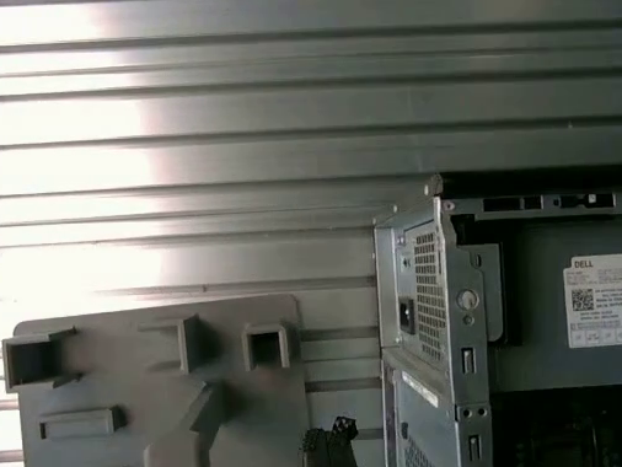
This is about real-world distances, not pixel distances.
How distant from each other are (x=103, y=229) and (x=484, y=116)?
12.36 inches

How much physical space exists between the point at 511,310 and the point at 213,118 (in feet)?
0.876

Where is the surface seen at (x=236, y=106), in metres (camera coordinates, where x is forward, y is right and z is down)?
(0.387, -0.059, -0.100)

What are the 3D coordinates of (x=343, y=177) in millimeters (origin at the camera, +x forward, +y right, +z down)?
(387, 25, -44)

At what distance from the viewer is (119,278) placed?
37.1cm

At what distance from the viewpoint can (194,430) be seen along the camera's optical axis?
0.818 feet

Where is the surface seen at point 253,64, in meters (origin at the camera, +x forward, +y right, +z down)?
(0.391, -0.045, -0.133)

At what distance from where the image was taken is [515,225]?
0.225m

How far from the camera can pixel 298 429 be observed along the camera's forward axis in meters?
0.363

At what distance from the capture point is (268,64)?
1.284 ft

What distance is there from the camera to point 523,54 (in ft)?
1.323

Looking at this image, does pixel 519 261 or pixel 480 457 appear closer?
pixel 480 457

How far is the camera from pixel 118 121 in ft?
1.251

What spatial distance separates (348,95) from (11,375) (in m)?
0.321

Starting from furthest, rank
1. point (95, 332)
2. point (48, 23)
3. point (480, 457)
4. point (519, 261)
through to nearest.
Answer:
point (48, 23) > point (95, 332) > point (519, 261) > point (480, 457)

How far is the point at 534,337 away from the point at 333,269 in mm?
178

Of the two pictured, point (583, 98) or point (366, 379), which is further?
point (583, 98)

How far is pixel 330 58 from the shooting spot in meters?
0.395

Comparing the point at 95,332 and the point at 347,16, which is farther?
the point at 347,16

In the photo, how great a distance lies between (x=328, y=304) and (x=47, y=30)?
310 mm

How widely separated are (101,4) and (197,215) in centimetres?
18.6

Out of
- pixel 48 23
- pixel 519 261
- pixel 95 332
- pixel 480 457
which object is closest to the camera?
pixel 480 457

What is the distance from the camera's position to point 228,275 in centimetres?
37.5
